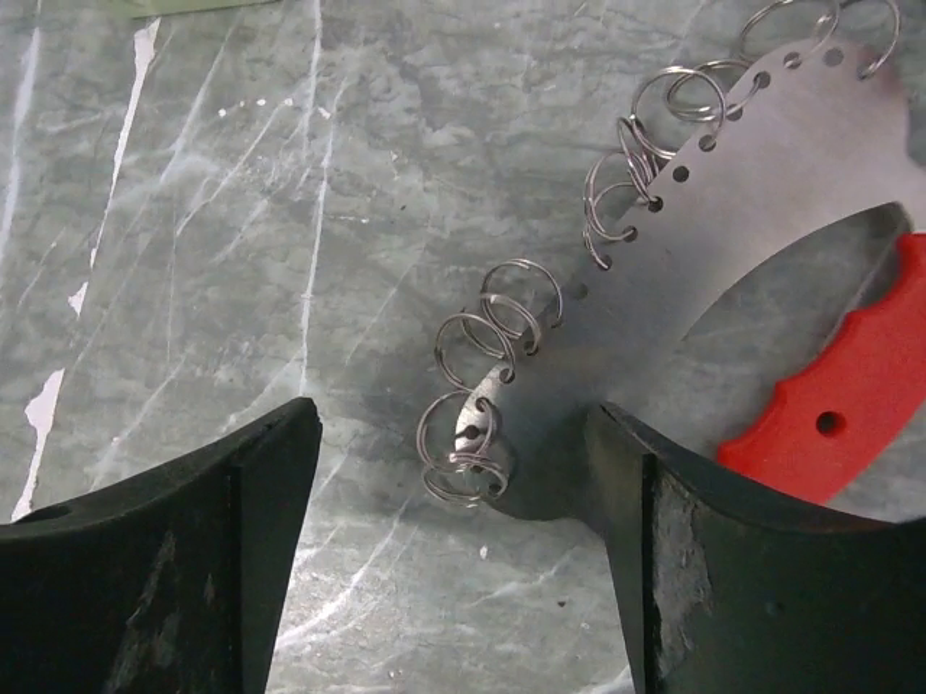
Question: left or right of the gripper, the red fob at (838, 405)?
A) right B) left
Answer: A

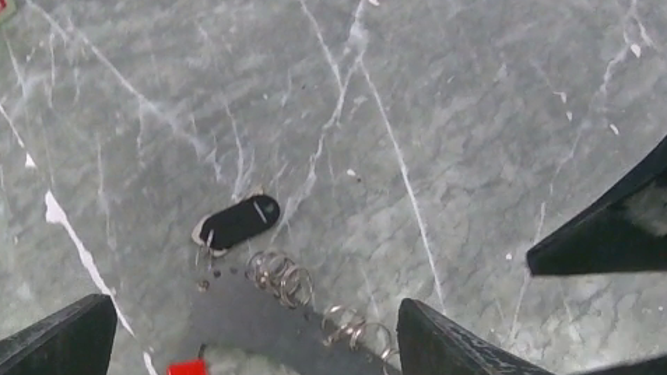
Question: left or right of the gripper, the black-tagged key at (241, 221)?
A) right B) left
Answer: B

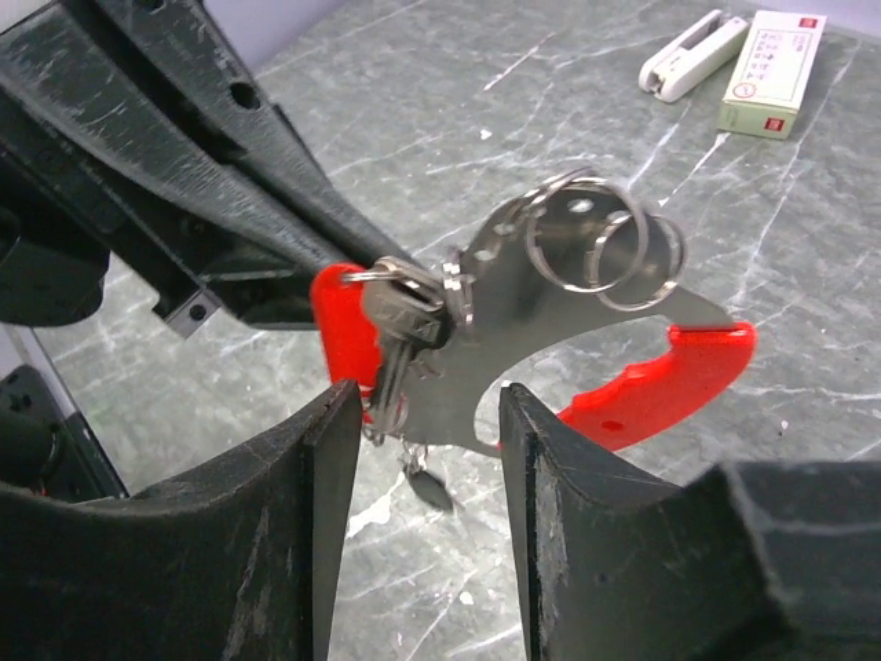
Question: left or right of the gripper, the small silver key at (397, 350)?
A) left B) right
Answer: A

